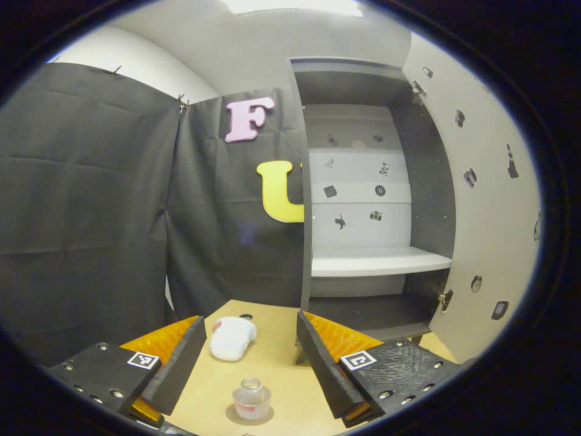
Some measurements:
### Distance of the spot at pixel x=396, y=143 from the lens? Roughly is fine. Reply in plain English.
Around 650 millimetres.

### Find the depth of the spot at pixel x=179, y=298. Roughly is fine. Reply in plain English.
Looks like 914 millimetres.

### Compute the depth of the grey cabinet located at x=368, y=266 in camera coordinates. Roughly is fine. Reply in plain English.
The camera is 392 millimetres from the grey cabinet located at x=368, y=266.

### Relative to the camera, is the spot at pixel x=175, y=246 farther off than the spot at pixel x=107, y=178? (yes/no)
yes

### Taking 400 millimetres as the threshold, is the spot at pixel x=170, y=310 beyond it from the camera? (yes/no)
yes

